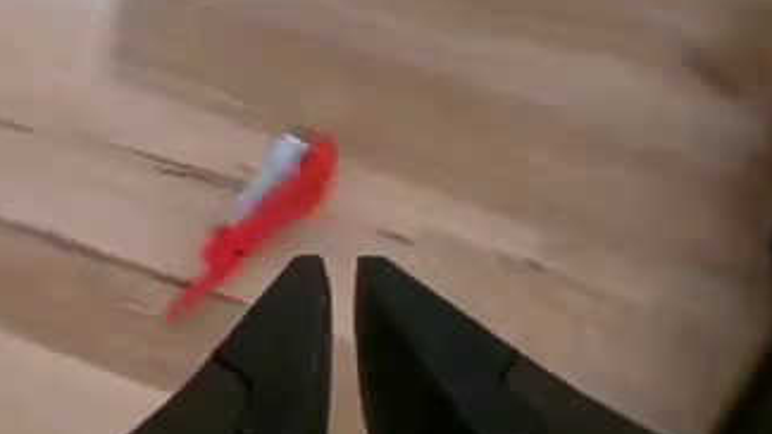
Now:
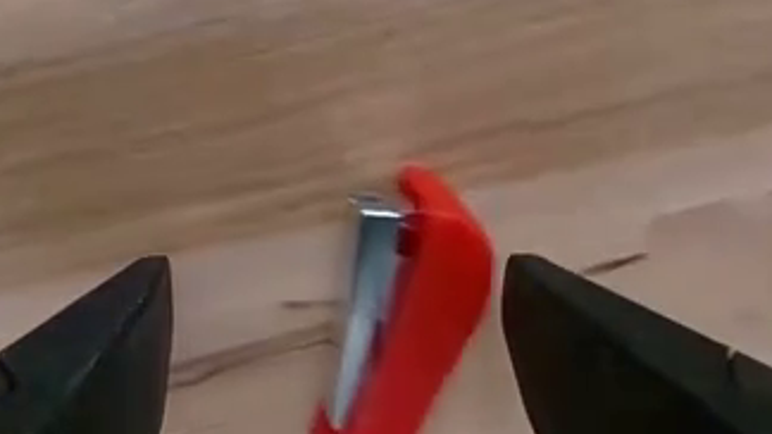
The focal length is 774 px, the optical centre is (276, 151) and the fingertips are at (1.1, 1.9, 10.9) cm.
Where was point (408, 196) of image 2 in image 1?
[313, 142]
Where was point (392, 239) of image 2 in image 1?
[297, 157]
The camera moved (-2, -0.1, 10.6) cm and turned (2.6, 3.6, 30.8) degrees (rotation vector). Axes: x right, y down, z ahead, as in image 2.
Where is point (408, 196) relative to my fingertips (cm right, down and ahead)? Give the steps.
Match in image 1: (313, 142)
Lens distortion: small
Without the rotation = (313, 142) rotated by (-2.6, -3.6, -30.8) degrees = (266, 171)
Disparity in x = 266 - 408 = -142 px
Pixels from centre = 266 - 276 = -10 px
Depth = (focal length * move right - pixels from centre * move ahead) / disparity = (774 * (-2) - (-10) * 10.6) / (-142) = (-1548 - (-106)) / (-142) = -1442 / (-142) = 10.2 cm
Right of the camera = (x - centre x) * depth / focal length = (408 - 276) * 10.2 / 774 = 1.7 cm
Down from the camera = (y - centre y) * depth / focal length = (196 - 151) * 10.2 / 774 = 0.6 cm
From the fingertips = (right, down, depth) - fingertips = (1.7, 0.6, 10.2) - (1.1, 1.9, 10.9) = (0.6, -1.3, -0.7) cm
Between the fingers? maybe
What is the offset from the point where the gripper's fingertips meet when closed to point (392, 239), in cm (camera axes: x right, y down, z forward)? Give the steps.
Match in image 1: (297, 157)
Lens distortion: small
Without the rotation = (297, 157) rotated by (-2.6, -3.6, -30.8) degrees = (260, 192)
Disparity in x = 260 - 392 = -132 px
Pixels from centre = 260 - 276 = -16 px
Depth = (focal length * move right - pixels from centre * move ahead) / disparity = (774 * (-2) - (-16) * 10.6) / (-132) = (-1548 - (-169.6)) / (-132) = -1378.4 / (-132) = 10.4 cm
Right of the camera = (x - centre x) * depth / focal length = (392 - 276) * 10.4 / 774 = 1.6 cm
Down from the camera = (y - centre y) * depth / focal length = (239 - 151) * 10.4 / 774 = 1.2 cm
From the fingertips = (right, down, depth) - fingertips = (1.6, 1.2, 10.4) - (1.1, 1.9, 10.9) = (0.5, -0.7, -0.5) cm
Between the fingers? yes
